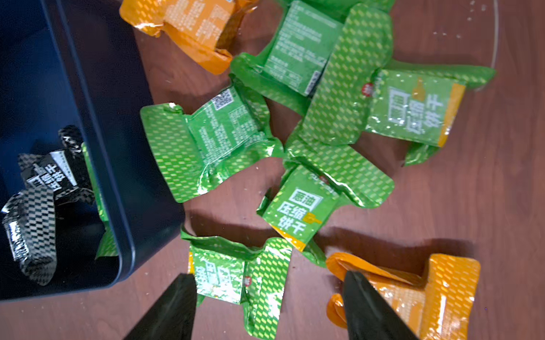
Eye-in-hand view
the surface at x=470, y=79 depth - 4.6 in
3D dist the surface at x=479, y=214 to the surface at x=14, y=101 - 14.3 in
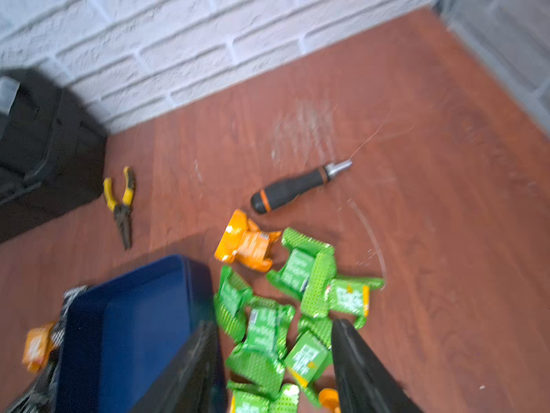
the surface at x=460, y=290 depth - 10.1 in
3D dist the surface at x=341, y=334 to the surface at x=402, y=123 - 14.4 in
